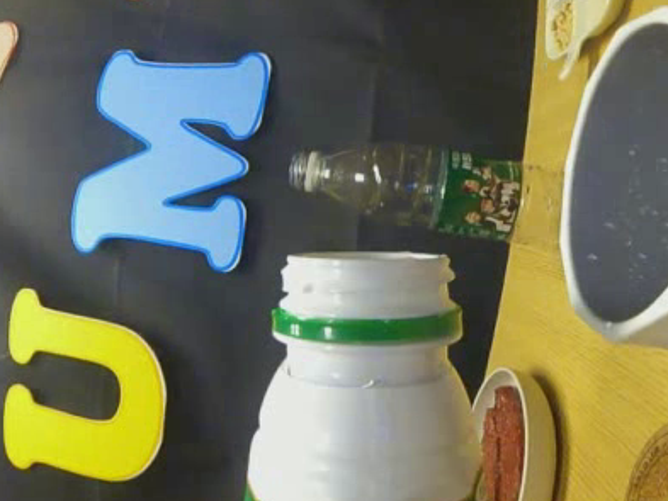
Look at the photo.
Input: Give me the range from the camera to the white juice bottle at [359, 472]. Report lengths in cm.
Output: 9.3
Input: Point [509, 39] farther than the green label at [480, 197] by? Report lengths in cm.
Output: 42.8
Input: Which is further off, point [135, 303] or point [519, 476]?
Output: point [135, 303]
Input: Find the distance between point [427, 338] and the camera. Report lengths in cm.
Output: 10.0
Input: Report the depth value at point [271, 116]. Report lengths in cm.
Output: 79.8
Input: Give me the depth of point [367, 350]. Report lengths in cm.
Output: 9.7
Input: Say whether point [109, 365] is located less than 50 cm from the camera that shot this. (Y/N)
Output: N
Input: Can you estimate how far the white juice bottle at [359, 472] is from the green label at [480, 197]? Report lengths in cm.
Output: 26.3
